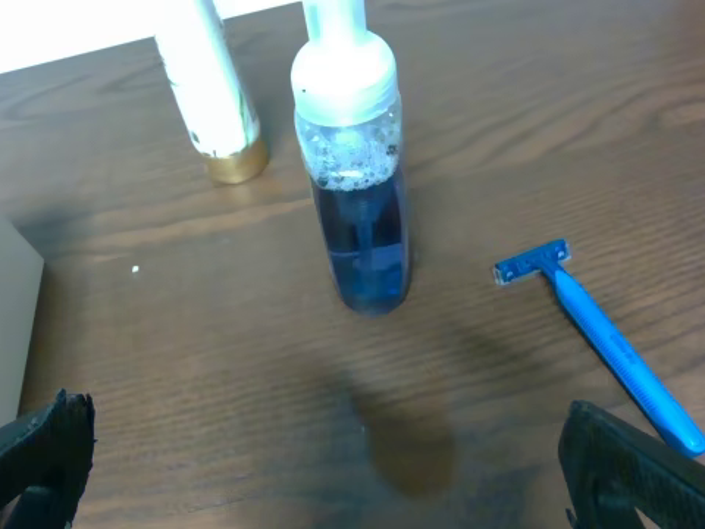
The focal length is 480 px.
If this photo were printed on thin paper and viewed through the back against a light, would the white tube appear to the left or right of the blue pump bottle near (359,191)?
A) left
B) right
B)
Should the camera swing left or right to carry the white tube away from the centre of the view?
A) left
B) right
B)
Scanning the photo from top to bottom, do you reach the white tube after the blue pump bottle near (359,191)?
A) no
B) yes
A)
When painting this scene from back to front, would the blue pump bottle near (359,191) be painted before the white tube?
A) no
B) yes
A)
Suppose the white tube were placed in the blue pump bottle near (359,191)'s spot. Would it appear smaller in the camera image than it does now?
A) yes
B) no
B)
